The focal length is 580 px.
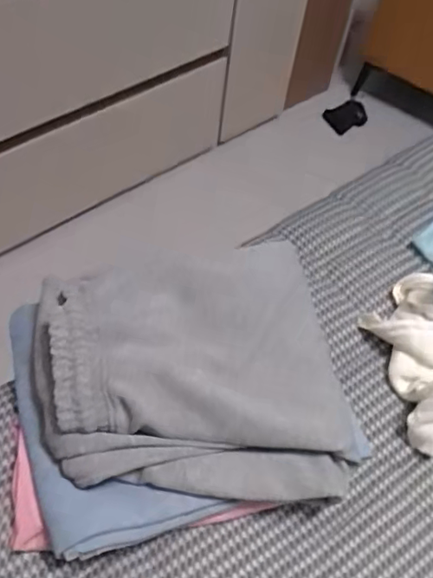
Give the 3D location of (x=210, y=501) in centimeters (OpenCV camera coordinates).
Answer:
(-0.6, 20.1, 52.3)

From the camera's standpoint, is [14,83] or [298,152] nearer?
[14,83]

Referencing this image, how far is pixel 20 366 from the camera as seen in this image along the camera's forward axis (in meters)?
0.60

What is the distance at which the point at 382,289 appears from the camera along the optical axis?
74.5 centimetres

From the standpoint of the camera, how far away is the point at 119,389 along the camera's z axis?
51.3 cm

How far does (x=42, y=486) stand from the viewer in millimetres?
524

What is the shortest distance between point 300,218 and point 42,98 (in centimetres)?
59.5

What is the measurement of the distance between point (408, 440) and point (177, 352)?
0.931 ft

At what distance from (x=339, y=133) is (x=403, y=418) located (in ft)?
4.23

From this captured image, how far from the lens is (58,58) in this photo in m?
1.03

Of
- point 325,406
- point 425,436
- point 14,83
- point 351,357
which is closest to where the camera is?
point 325,406

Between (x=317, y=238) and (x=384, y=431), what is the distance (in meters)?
0.28

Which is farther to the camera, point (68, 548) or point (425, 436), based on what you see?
point (425, 436)

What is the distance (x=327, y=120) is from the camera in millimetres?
1767

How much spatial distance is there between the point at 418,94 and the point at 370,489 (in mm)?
1474

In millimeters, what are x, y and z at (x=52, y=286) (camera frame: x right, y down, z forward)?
(-177, 0, 624)

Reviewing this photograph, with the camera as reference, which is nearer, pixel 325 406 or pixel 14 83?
pixel 325 406

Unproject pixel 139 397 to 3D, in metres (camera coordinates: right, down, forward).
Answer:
(-0.069, 0.099, 0.511)

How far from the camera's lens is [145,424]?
20.13 inches

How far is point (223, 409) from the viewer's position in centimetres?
52.6

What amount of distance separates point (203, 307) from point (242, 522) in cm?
22.2

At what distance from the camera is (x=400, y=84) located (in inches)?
69.97

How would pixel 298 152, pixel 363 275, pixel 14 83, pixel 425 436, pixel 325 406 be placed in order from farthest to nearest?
pixel 298 152 → pixel 14 83 → pixel 363 275 → pixel 425 436 → pixel 325 406
